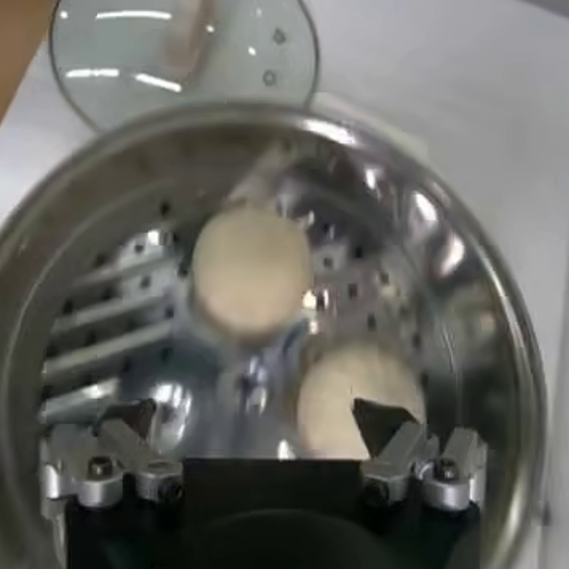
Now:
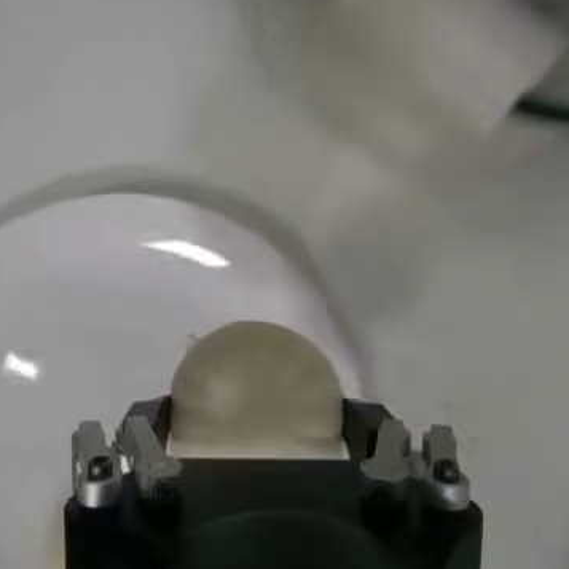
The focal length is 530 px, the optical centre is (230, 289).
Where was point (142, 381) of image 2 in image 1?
out of view
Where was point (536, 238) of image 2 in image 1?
out of view
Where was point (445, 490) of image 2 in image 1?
on the gripper
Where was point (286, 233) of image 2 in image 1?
out of view
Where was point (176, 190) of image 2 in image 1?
out of view
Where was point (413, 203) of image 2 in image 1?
out of view
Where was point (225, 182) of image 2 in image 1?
out of view
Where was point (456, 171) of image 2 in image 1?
hidden
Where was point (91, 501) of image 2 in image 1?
on the gripper
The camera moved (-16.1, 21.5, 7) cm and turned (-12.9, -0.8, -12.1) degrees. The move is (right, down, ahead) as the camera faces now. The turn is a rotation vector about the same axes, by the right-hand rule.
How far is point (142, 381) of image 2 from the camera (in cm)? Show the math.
In image 1: out of view, so can't triangulate
Depth ≈ 36.3 cm
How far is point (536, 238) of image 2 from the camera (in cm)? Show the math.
In image 1: out of view, so can't triangulate
Depth ≈ 42.6 cm
